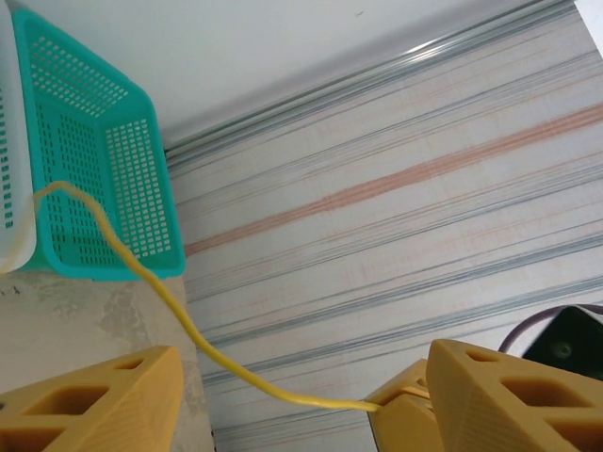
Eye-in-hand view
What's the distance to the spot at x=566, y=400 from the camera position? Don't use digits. Sixty-five millimetres
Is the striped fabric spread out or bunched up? The striped fabric is spread out.
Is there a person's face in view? No, there is no face in view.
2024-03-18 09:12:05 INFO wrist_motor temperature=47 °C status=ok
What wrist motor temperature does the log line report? The log line reports a wrist motor temperature of 47 °C.
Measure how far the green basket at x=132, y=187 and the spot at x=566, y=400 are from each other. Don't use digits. Six hundred eighty-six millimetres
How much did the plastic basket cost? Can't tell from the photo.
